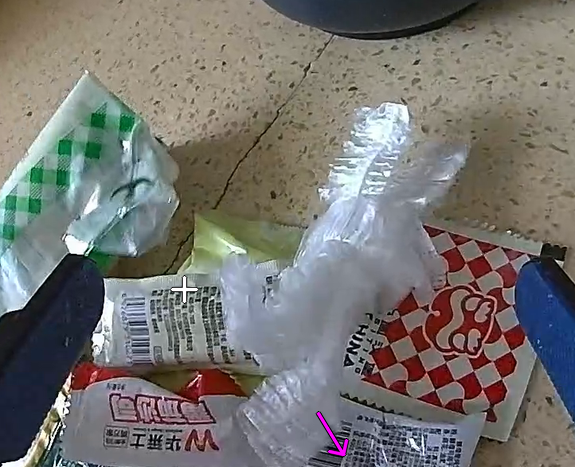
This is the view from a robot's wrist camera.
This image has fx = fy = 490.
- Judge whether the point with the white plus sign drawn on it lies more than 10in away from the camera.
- no
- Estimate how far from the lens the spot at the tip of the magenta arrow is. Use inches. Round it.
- 5in
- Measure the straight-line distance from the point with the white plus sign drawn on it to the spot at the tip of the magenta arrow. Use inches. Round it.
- 3in
